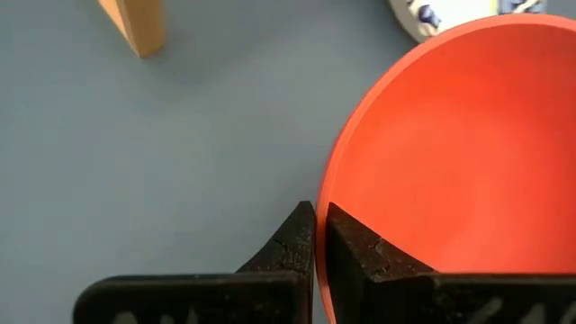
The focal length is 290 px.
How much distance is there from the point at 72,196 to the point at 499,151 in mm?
240

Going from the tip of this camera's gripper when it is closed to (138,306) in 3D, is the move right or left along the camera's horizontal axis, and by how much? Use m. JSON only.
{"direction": "left", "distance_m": 0.029}

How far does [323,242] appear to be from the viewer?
0.091m

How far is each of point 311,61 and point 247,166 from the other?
4.22 inches

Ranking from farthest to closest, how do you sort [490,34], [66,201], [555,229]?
[66,201]
[555,229]
[490,34]

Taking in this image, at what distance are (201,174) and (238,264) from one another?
2.82 inches

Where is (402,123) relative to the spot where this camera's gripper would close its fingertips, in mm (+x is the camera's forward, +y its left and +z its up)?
(17, -39, 37)

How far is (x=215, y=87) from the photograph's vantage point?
0.215 meters

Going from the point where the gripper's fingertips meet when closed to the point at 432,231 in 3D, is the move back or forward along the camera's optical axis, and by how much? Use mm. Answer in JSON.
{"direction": "forward", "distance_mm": 31}

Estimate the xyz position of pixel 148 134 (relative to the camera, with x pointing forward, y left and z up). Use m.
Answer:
(0.196, 0.096, 0.021)

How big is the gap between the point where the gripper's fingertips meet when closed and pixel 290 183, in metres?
0.125

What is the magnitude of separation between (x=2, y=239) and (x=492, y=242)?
0.264 m

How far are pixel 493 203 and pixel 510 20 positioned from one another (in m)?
0.086

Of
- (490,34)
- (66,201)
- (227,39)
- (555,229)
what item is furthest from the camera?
(227,39)

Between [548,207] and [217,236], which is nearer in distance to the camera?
[548,207]

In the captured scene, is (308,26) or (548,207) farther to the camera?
(308,26)

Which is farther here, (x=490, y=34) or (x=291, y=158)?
(x=291, y=158)

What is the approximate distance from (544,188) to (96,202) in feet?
0.817

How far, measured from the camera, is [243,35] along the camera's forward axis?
0.743ft

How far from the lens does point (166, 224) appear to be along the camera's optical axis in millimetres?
197

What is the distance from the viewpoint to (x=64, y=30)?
0.591 ft

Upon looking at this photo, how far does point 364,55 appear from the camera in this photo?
10.77 inches

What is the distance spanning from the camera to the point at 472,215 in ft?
0.472

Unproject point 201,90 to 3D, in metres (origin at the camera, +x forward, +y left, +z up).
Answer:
(0.211, 0.065, 0.054)

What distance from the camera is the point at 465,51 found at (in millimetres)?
111

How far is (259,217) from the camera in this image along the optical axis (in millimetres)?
223

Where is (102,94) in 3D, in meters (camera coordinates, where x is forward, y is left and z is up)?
(0.186, 0.122, 0.045)
